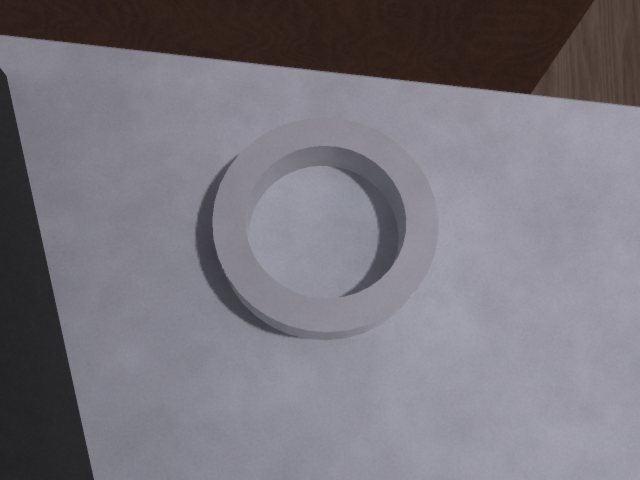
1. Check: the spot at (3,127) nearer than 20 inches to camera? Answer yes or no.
yes
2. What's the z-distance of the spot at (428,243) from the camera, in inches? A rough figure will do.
12 inches
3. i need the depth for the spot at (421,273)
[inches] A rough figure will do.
12 inches
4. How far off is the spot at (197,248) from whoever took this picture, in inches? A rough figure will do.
13 inches
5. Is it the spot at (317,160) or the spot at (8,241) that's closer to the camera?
the spot at (8,241)
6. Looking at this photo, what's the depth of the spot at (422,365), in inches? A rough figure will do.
12 inches
